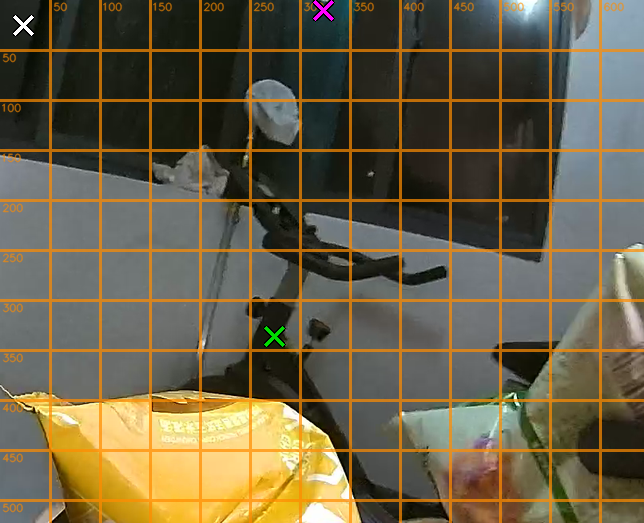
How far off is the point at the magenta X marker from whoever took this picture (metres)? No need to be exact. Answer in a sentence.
That's 1.9 metres.

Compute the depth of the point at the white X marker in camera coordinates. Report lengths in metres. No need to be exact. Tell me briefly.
1.2 metres or so.

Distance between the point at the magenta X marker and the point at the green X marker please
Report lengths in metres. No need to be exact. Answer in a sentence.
My estimate is 1.2 metres.

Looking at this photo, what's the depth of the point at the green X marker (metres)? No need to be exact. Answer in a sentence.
The depth is 1.4 metres.

